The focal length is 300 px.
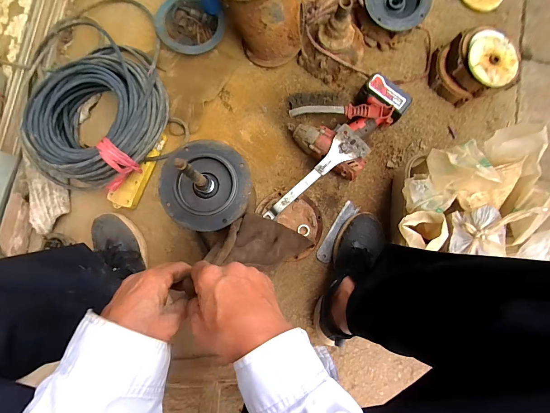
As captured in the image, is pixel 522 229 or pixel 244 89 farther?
pixel 244 89

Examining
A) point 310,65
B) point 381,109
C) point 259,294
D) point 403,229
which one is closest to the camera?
point 259,294

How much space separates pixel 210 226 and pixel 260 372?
0.280m

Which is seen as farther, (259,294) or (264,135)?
(264,135)

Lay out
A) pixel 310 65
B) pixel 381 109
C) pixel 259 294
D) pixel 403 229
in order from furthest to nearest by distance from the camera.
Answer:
pixel 310 65, pixel 381 109, pixel 403 229, pixel 259 294

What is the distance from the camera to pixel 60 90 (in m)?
0.627

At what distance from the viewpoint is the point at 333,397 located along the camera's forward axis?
0.247 m

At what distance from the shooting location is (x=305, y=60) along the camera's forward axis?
0.709m

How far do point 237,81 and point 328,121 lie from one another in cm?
23.5

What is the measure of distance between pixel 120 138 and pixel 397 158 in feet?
1.985

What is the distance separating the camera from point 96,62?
64.0cm

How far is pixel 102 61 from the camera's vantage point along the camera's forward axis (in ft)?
2.106

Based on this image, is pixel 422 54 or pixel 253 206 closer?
pixel 253 206

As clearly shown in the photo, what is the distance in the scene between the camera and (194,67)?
0.700 meters

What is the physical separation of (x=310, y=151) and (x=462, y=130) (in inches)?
15.85

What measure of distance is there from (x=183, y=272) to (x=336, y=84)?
58.9cm

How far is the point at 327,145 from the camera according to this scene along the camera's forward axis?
64.4 centimetres

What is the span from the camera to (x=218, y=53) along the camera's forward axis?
707 mm

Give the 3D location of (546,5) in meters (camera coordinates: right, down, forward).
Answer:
(0.710, -0.527, 0.786)

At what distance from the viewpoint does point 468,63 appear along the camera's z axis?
2.143 ft

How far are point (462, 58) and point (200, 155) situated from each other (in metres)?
0.621

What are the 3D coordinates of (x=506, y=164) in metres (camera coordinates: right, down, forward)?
(0.412, -0.075, 0.535)

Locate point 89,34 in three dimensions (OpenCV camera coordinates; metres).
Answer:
(-0.487, -0.452, 0.788)
